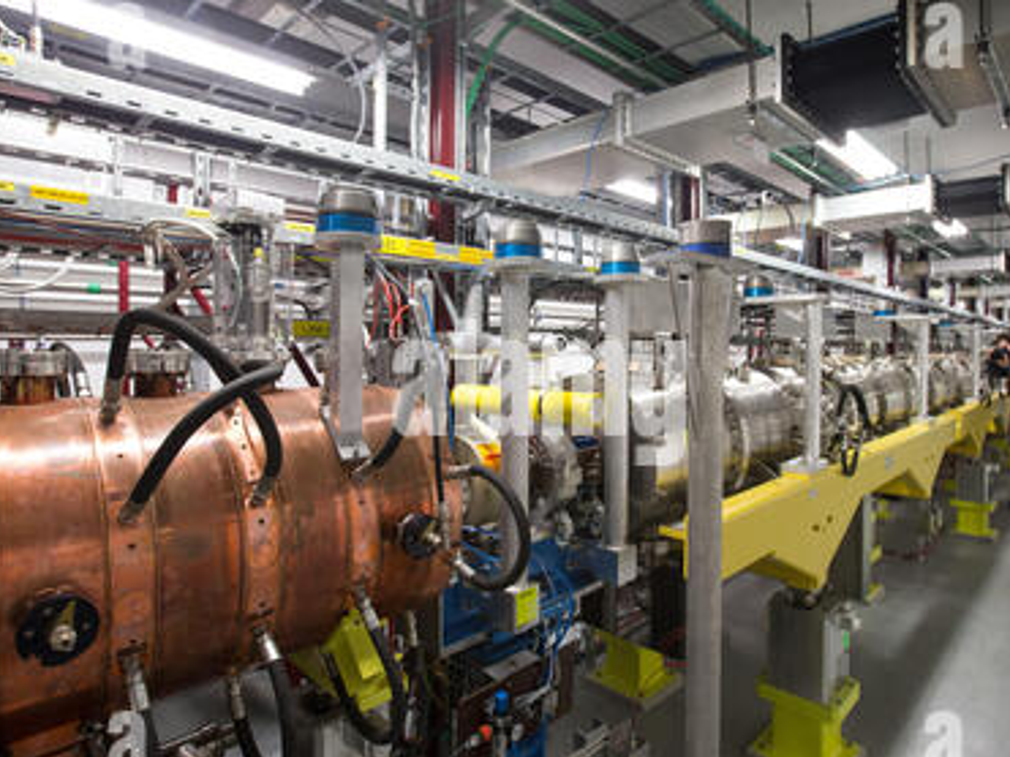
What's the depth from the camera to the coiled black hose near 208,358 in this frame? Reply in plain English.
About 5.3 ft.

